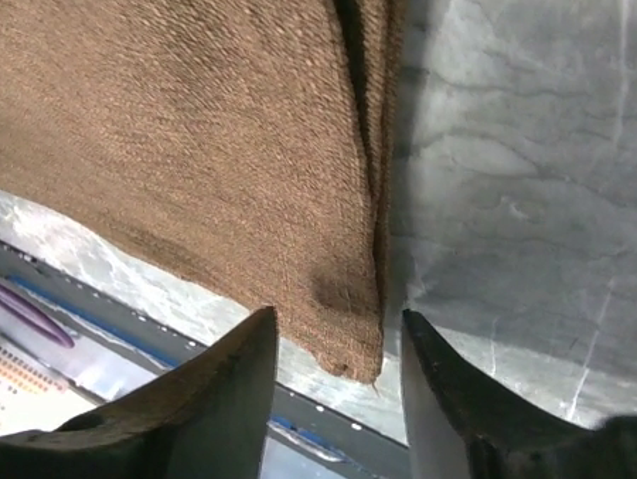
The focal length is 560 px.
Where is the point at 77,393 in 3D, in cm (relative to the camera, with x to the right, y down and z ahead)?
(-43.4, 27.7, 102.2)

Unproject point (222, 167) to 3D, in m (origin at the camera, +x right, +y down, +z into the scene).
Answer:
(-0.023, -0.017, 0.136)

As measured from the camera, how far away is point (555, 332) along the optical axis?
12.3 centimetres

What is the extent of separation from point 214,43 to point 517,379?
4.50 inches

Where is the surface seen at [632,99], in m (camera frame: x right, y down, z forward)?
(0.043, -0.019, 0.073)

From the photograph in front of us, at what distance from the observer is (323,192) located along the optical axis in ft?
0.385

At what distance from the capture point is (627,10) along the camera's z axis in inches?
2.58

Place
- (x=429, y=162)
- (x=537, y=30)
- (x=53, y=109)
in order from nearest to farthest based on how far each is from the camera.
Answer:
(x=537, y=30)
(x=429, y=162)
(x=53, y=109)

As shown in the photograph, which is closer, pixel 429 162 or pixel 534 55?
pixel 534 55

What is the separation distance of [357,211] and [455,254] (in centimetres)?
2.4

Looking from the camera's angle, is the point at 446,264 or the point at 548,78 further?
the point at 446,264

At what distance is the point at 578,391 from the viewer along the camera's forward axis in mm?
137

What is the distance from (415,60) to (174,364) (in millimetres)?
322

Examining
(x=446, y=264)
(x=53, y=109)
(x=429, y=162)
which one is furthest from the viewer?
(x=53, y=109)

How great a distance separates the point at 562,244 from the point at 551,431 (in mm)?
44

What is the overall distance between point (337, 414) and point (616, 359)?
0.172m

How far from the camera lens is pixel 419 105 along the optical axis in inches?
3.74

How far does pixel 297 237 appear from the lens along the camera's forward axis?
0.461 ft

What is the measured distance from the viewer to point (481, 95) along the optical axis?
8.7 cm

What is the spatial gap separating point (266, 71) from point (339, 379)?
15.7 centimetres

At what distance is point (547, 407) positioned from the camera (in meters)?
0.152

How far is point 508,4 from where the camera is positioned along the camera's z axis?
73 mm

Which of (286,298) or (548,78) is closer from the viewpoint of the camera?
(548,78)
